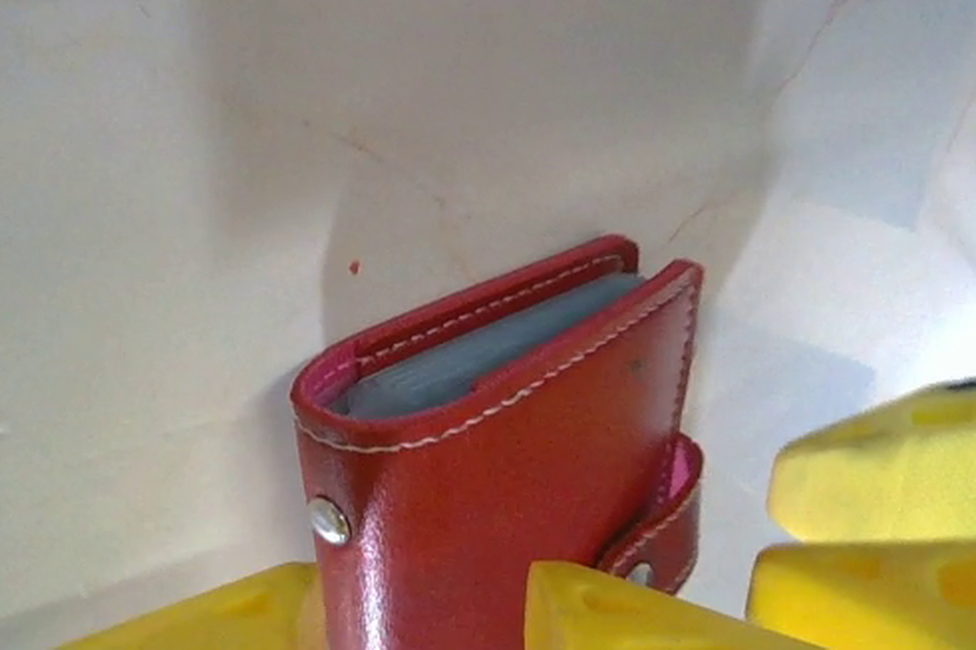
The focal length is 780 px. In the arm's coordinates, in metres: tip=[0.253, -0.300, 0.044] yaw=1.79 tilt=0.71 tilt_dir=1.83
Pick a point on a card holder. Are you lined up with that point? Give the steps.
Card holder: at (472, 493)
Where the gripper would land if lowered straight down: (397, 578)
Gap right in the picture ≈ 0.011 m
Gap up in the picture ≈ 0.009 m
Picture right, in the arm's axes = (cos(yaw), sin(yaw)) = (cos(1.79), sin(1.79)) = (-0.217, 0.976)
Picture up, in the arm's axes = (-sin(yaw), cos(yaw)) = (-0.976, -0.217)
Move = gap right · picture right + gap up · picture up = 0.011 · (-0.217, 0.976) + 0.009 · (-0.976, -0.217) = (-0.011, 0.009) m
New position = tip + move = (0.253, -0.300) + (-0.011, 0.009) = (0.242, -0.291) m
Length of the move = √((-0.011)² + 0.009²) = 0.014 m
Lined up (within 0.02 m)? 0.014 < 0.02, so yes
